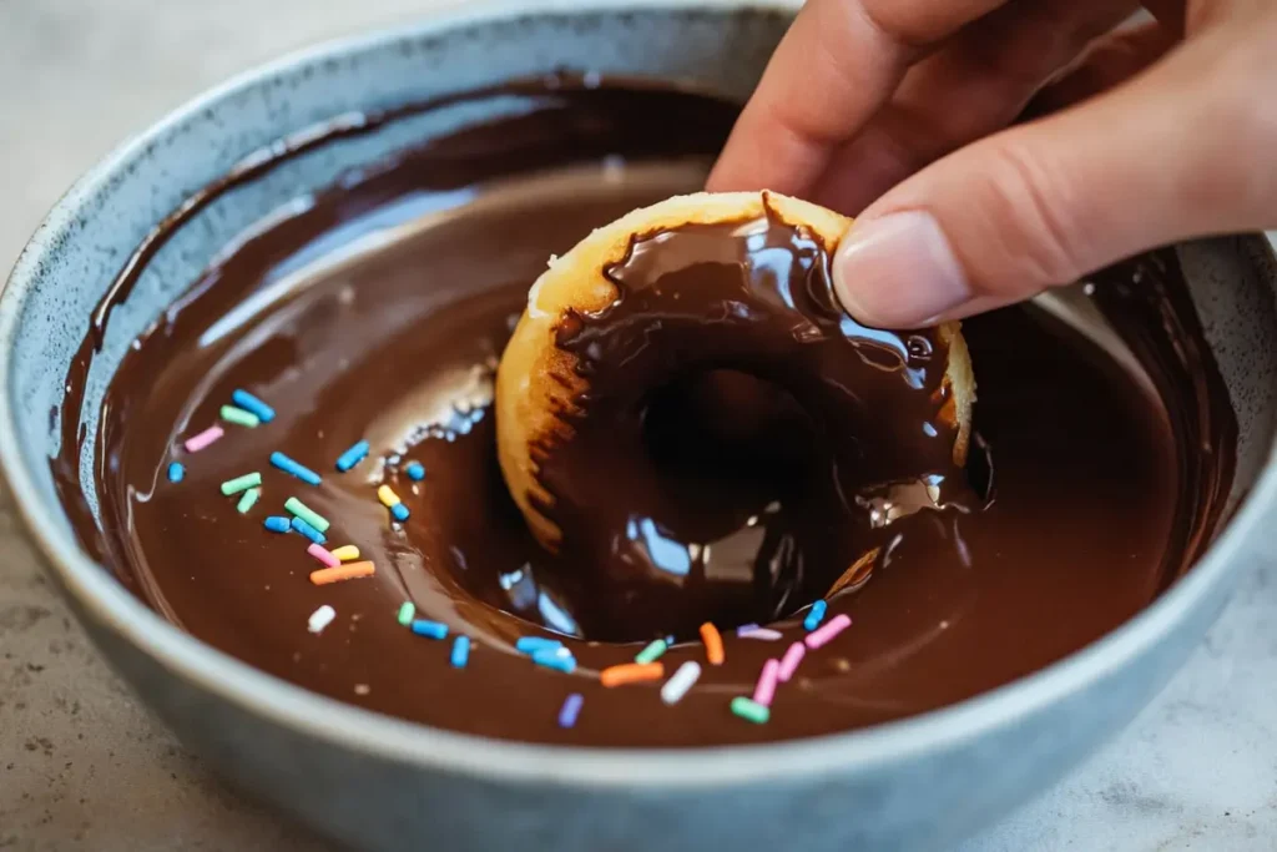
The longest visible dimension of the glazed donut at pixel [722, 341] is 6.5 cm.
